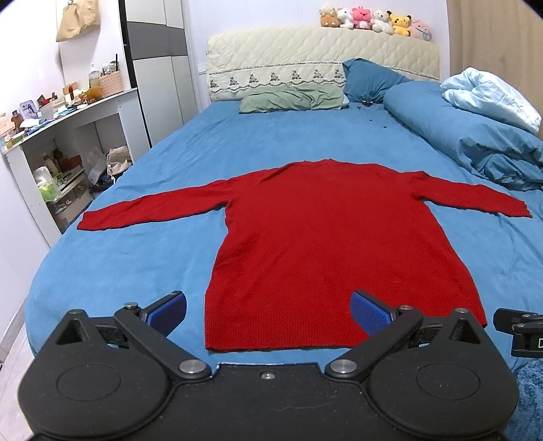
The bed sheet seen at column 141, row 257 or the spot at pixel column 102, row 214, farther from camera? The spot at pixel column 102, row 214
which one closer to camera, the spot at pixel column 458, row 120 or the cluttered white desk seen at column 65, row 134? The spot at pixel column 458, row 120
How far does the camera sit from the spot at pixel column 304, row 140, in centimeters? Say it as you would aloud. Ninety centimetres
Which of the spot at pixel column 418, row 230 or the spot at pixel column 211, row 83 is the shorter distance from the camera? The spot at pixel column 418, row 230
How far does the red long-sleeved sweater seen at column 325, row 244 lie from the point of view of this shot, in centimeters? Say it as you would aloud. Forty-four centimetres
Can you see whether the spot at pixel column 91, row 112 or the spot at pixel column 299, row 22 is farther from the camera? The spot at pixel column 299, row 22
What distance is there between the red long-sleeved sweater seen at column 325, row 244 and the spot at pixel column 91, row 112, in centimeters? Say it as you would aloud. One hundred thirty centimetres
